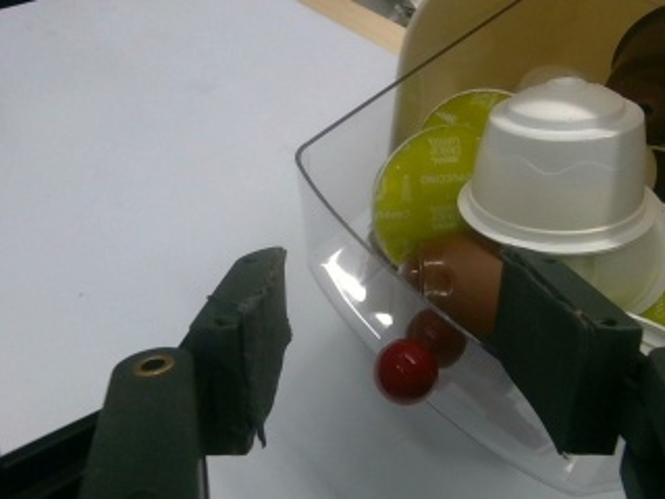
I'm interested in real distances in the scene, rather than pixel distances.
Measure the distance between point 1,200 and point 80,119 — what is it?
0.092 meters

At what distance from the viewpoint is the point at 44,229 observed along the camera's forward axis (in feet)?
0.980

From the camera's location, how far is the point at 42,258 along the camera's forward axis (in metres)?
0.285

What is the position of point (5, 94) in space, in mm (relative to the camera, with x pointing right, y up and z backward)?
(-267, 127, -378)

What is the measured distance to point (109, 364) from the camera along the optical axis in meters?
0.248

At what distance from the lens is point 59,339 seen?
0.255m

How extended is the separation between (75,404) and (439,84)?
0.231m

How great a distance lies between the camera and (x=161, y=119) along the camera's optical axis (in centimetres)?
37.2

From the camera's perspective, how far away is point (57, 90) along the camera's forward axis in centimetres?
38.6

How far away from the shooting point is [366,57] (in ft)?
1.481

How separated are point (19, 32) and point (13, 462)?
0.508m

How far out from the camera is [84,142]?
35.0 cm

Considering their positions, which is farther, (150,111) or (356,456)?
(150,111)

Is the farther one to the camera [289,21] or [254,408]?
[289,21]

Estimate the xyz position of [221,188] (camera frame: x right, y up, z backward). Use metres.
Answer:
(-0.080, 0.044, -0.331)

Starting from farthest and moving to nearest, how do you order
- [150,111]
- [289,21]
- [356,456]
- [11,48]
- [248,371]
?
[289,21]
[11,48]
[150,111]
[356,456]
[248,371]

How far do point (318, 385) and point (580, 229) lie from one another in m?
0.168

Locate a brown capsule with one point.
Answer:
[456, 281]
